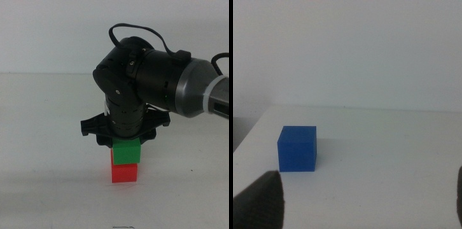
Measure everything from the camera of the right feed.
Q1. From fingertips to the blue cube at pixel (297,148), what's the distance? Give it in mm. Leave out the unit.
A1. 317

